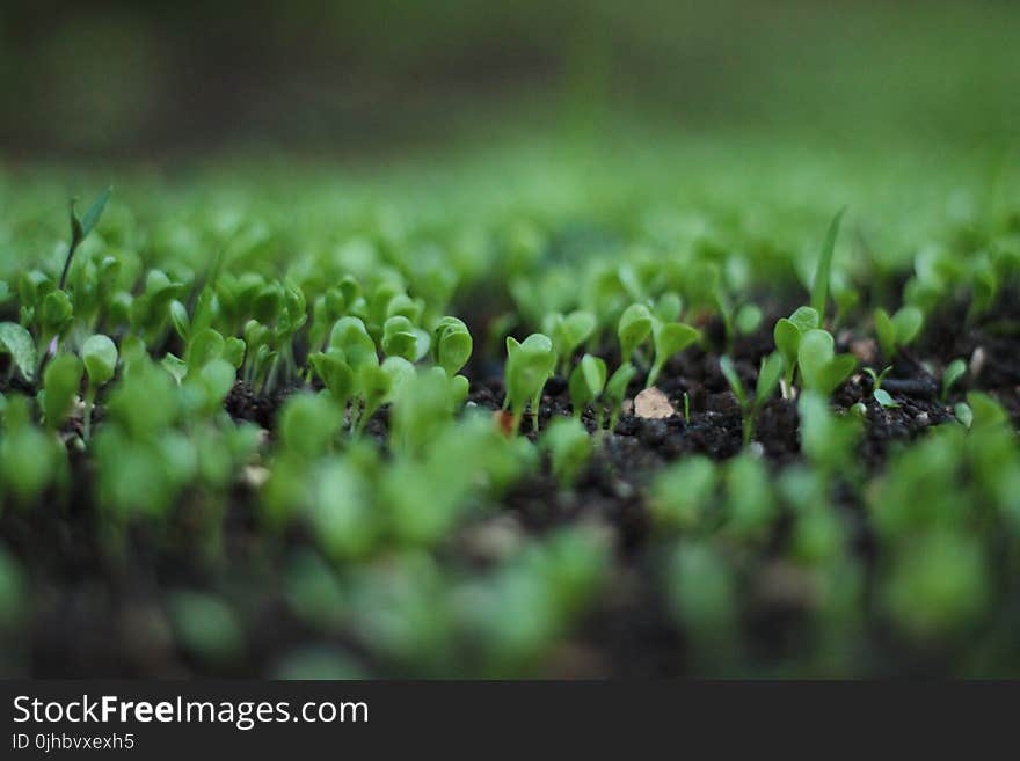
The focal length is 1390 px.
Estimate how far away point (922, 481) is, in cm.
26.9
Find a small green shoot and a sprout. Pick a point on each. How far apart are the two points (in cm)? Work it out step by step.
Small green shoot: pixel (825, 266), depth ≈ 35.3 cm
Sprout: pixel (96, 372), depth ≈ 30.9 cm
Gap across the image ≈ 17.4 cm
Depth gap = 35.3 - 30.9 = 4.4 cm
Distance = √(gap across the image² + depth gap²) = √(17.4² + 4.4²) = 17.9 cm
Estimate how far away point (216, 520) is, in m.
0.278
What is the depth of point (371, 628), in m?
0.253
